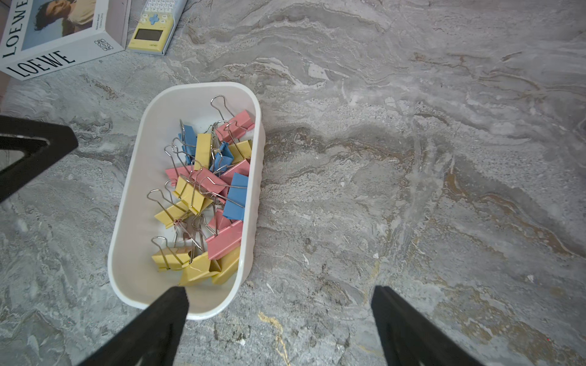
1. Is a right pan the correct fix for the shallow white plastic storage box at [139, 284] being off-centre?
no
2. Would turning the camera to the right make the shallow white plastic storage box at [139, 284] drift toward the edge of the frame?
yes
